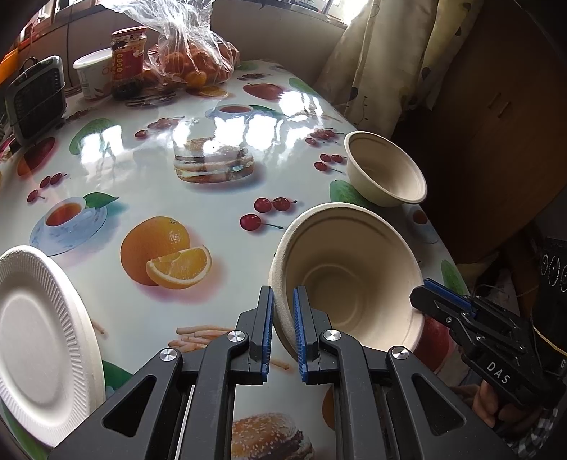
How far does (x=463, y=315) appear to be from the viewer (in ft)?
0.357

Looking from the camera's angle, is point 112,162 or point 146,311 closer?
point 146,311

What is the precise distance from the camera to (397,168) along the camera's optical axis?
296 mm

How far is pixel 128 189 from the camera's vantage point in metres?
0.183

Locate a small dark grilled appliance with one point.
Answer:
[36, 100]

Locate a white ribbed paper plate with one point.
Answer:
(38,337)

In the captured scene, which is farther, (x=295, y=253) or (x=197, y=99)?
(x=197, y=99)

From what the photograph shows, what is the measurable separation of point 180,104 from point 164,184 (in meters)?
0.183

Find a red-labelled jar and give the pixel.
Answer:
[128, 60]

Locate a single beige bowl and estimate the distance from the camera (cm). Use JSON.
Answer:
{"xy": [385, 171], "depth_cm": 30.6}

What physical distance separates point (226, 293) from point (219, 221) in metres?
0.068

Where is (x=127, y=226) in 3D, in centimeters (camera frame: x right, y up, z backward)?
(-14.1, 0.5, -16.4)

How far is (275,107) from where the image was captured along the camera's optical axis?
1.152 feet

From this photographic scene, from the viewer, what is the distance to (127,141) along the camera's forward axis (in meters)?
0.215

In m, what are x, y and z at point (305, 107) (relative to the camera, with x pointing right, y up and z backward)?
(0.042, 0.232, -0.374)

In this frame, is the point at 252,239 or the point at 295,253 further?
the point at 252,239

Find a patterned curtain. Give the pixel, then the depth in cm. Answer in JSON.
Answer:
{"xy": [383, 60], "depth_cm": 39.3}

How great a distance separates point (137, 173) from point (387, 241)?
25.5cm

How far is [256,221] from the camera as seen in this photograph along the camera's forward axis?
0.691ft

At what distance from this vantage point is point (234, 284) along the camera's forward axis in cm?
17.1

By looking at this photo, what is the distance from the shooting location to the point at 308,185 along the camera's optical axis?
0.857ft

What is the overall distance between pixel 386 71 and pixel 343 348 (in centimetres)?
61.2

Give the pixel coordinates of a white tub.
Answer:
(94, 74)
